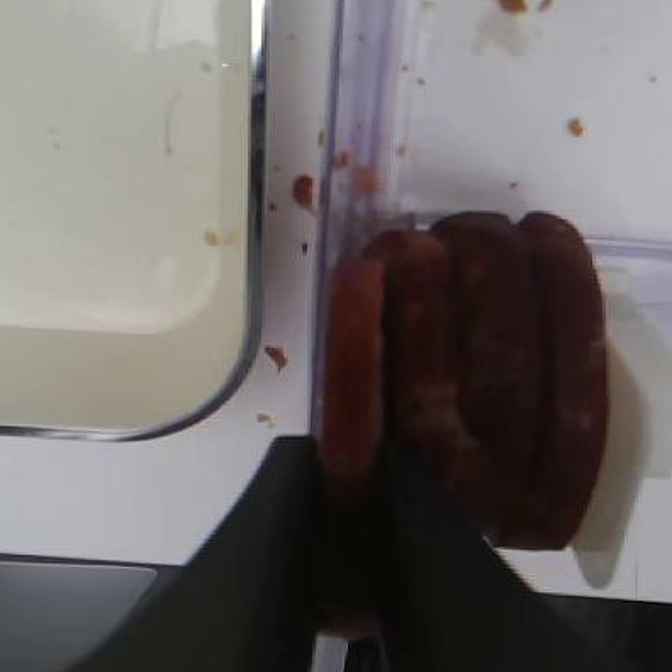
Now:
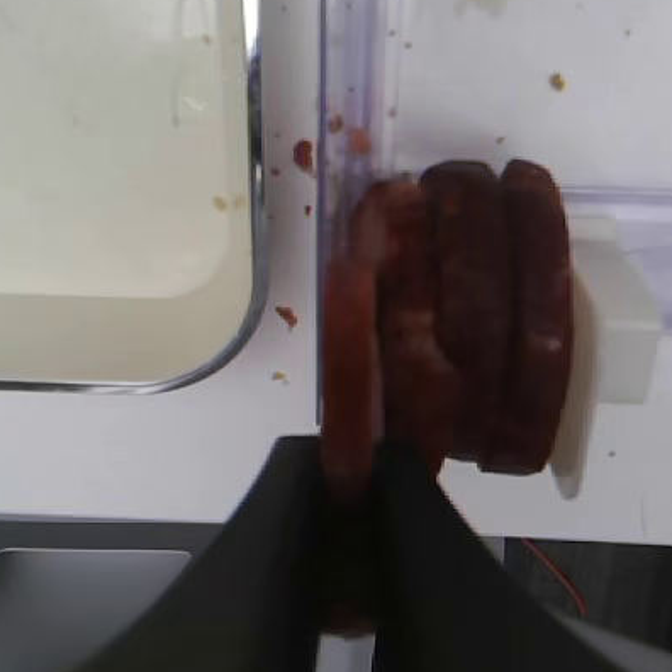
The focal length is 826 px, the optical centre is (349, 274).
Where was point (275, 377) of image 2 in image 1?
[260, 419]
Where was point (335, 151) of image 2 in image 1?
[338, 189]
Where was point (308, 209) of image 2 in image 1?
[305, 247]
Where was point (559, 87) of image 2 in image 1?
[577, 133]
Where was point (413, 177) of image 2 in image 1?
[419, 220]
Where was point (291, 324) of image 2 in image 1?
[280, 365]
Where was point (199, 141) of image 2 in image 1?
[193, 172]
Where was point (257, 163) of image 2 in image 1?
[257, 204]
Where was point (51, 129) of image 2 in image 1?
[33, 153]
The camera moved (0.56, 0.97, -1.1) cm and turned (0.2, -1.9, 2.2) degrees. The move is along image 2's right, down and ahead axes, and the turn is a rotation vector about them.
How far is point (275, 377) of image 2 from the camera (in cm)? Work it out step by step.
In image 1: (260, 419)
Lens distortion: small
Without the rotation = (260, 419) rotated by (-0.2, 1.9, -2.2) degrees = (293, 424)
Shift in y = 424 - 377 = 47 px
Pixels from centre = 424 - 274 = 150 px
Depth = (focal length × move down - pixels from centre × move ahead) / shift = (826 × 0.97 - 150 × (-1.1)) / 47 = (801.22 - (-165)) / 47 = 966.22 / 47 = 20.6 cm
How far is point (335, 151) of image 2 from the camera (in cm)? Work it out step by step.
In image 1: (338, 189)
Lens distortion: small
Without the rotation = (338, 189) rotated by (-0.2, 1.9, -2.2) degrees = (362, 192)
Shift in y = 192 - 151 = 41 px
Pixels from centre = 192 - 274 = -82 px
Depth = (focal length × move down - pixels from centre × move ahead) / shift = (826 × 0.97 - (-82) × (-1.1)) / 41 = (801.22 - 90.2) / 41 = 711.02 / 41 = 17.3 cm
